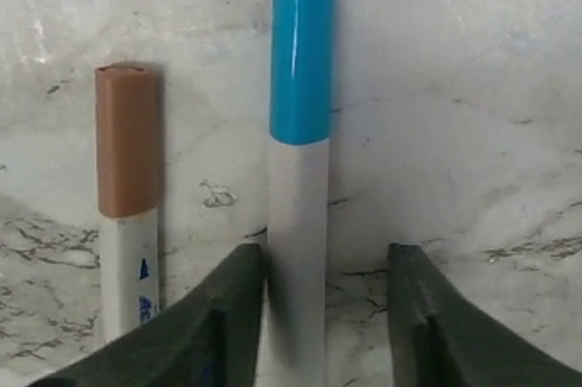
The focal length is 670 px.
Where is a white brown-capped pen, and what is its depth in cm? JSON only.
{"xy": [126, 87], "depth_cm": 13.4}
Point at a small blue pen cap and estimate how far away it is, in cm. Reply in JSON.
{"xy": [303, 26], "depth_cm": 12.9}
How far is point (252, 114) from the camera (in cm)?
14.4
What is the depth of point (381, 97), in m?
0.142
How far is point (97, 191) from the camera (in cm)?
15.0
